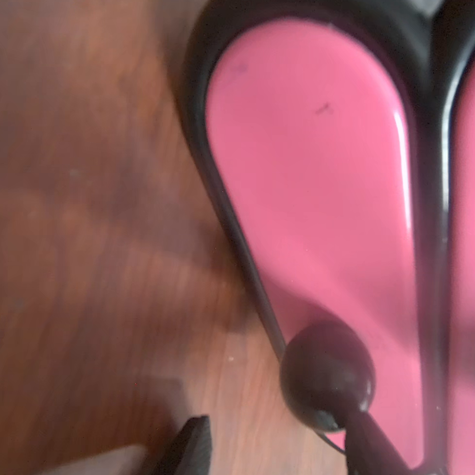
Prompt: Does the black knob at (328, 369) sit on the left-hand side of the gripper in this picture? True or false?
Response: false

